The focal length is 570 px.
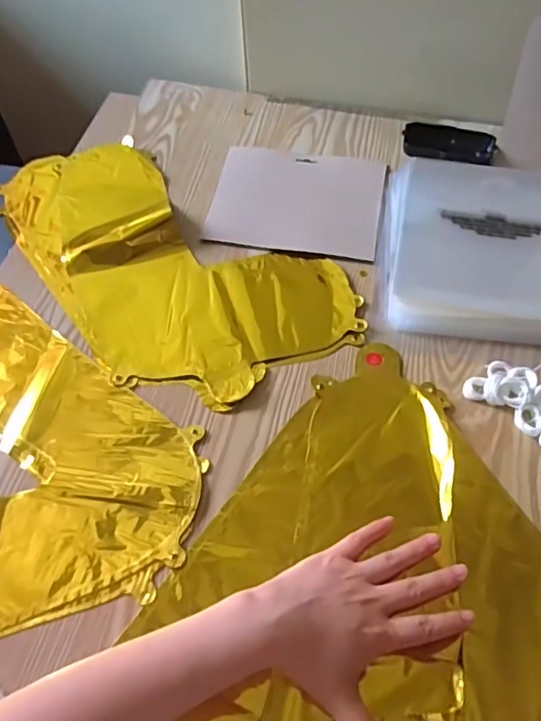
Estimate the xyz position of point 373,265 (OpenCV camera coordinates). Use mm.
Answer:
(113, -103, 618)

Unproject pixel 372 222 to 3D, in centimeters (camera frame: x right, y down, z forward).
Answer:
(12.1, -16.3, 67.4)

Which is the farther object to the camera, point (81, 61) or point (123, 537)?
point (81, 61)

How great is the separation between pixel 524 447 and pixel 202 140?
0.55 m

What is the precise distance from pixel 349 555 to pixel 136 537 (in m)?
0.17

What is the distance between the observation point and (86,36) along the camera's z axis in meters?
1.11

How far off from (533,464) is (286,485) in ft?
0.69

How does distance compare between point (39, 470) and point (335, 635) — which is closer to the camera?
point (335, 635)

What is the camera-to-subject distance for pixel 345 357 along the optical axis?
0.54 meters

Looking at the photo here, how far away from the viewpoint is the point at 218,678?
340 millimetres

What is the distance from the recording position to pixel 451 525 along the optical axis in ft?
1.45

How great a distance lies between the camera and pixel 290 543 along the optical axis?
17.51 inches

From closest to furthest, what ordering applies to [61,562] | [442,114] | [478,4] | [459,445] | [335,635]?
1. [335,635]
2. [61,562]
3. [459,445]
4. [478,4]
5. [442,114]

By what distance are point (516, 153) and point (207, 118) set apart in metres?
0.40

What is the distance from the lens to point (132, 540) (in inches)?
17.54

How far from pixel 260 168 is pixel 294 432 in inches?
14.62

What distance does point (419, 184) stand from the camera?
0.65m

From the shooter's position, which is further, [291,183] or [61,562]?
[291,183]

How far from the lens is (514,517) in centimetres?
44.6

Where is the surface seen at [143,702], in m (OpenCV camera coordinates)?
(-0.073, 0.199, 0.329)

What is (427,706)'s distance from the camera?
37.4cm

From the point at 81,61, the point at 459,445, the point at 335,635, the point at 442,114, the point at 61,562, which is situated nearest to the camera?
the point at 335,635

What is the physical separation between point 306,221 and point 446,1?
12.19 inches
